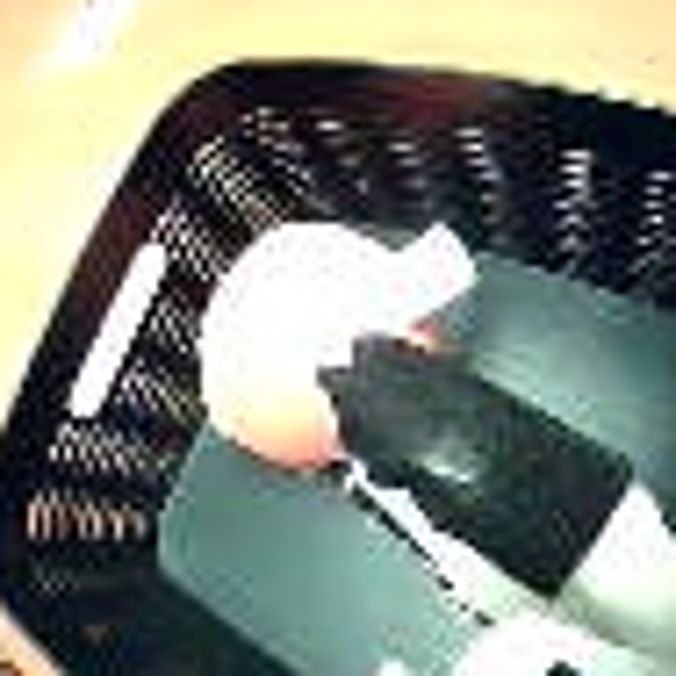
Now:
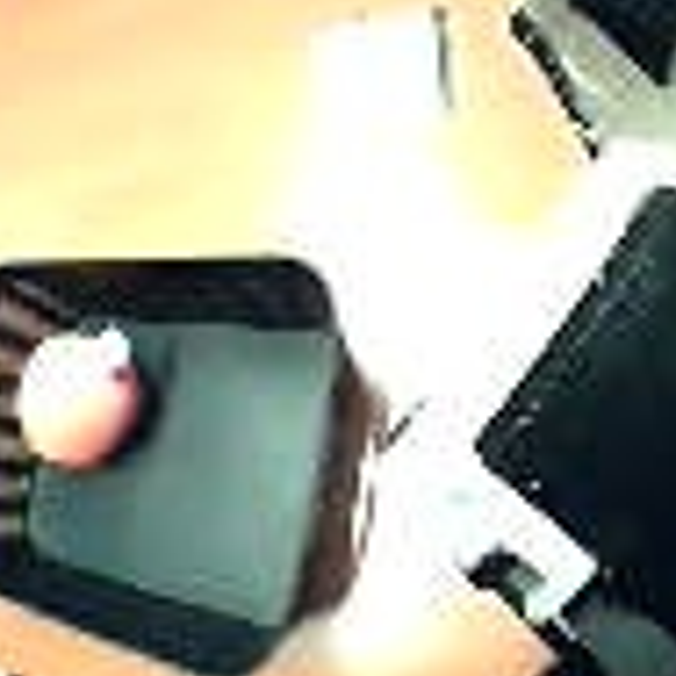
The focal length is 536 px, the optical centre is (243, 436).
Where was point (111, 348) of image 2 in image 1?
[442, 262]
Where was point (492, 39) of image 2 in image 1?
out of view
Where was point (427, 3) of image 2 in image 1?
out of view
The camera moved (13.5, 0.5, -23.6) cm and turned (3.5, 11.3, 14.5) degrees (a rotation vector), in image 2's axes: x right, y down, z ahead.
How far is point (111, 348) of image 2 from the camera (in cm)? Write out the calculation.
Same point in image 1: (442, 262)
Lens distortion: too large to triangulate
Depth ≈ 45.7 cm
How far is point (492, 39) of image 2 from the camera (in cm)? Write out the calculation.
Same point in image 1: out of view, so can't triangulate
Depth ≈ 45.6 cm
